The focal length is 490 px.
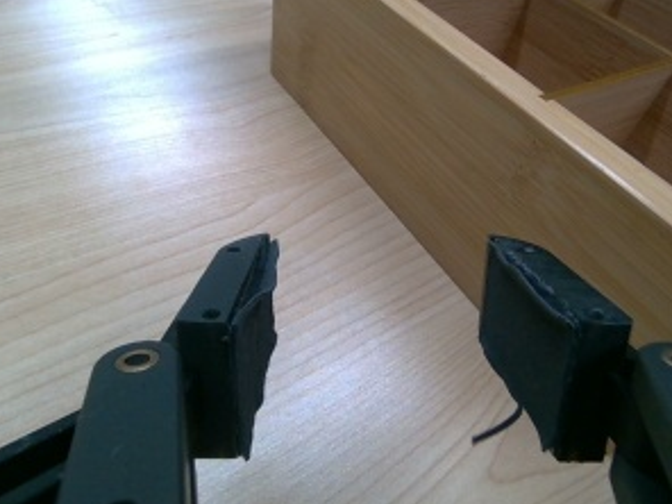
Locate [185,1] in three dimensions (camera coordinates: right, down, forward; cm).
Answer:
(-9.5, -15.8, 30.7)

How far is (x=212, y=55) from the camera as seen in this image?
270 mm

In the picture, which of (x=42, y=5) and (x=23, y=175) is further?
(x=42, y=5)

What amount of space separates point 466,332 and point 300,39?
15.0 cm

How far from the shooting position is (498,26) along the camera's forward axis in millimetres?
208

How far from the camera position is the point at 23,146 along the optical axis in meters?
0.207

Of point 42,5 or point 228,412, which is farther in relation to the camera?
point 42,5

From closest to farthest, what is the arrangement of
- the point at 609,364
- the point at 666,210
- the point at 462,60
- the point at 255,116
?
1. the point at 609,364
2. the point at 666,210
3. the point at 462,60
4. the point at 255,116

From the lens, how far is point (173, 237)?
0.609ft

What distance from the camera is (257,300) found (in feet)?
0.272

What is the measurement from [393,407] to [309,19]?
0.164 meters

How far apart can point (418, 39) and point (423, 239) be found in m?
0.073

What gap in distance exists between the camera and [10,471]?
0.206ft

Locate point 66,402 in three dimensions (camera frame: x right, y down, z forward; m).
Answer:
(-0.078, 0.044, 0.142)

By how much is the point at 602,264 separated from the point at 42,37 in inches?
11.39

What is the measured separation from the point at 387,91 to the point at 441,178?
0.040 meters

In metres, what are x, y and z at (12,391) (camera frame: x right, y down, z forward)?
(-0.094, 0.040, 0.142)

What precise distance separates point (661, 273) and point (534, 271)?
5.2 centimetres

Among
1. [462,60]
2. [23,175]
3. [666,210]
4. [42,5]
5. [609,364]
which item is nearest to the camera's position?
[609,364]

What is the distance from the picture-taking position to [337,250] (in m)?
0.191

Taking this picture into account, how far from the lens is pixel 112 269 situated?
0.173 m

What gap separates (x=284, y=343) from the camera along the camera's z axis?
16.2 cm

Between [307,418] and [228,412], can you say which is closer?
[228,412]
